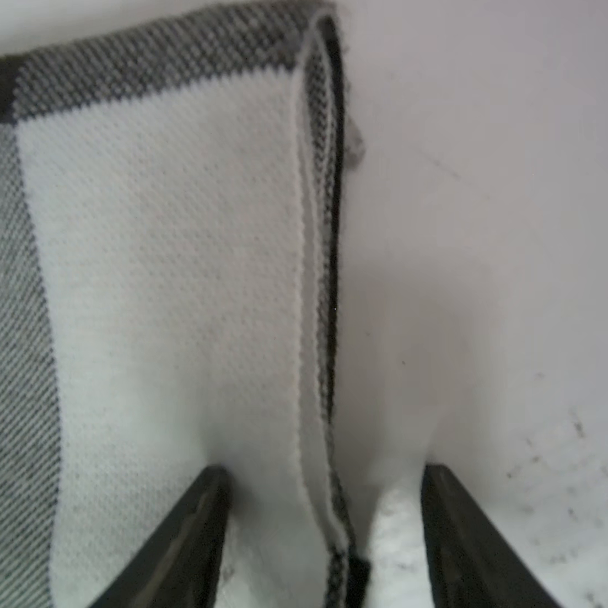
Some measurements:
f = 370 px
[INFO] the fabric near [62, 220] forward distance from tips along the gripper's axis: 2.1 centimeters
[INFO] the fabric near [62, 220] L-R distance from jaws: 6.0 centimeters to the left
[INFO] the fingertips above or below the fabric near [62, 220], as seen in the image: below
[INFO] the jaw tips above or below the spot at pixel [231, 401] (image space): below
